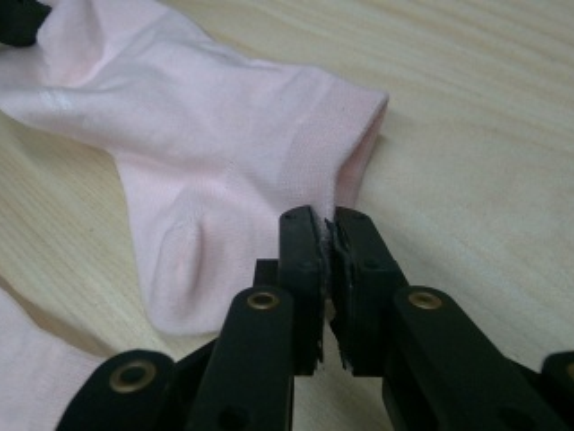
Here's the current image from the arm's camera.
depth from camera for the sock at 214,142
Looks like 11.7 centimeters.
Check whether the distance from the camera to the surface at 74,252 exceeds 6 centimeters.
yes
How far is the sock at 214,142 from the surface at 99,293?
roughly 6.4 centimeters
i need the depth for the surface at 34,352
It's roughly 11.6 centimeters from the lens.
How distant is the surface at 549,203 from the surface at 560,343?
It's about 3.9 centimeters.
what depth is the surface at 560,343 at
Roughly 9.9 centimeters from the viewpoint.
how far between the surface at 34,352 and the surface at 142,230
Looks like 5.0 centimeters.
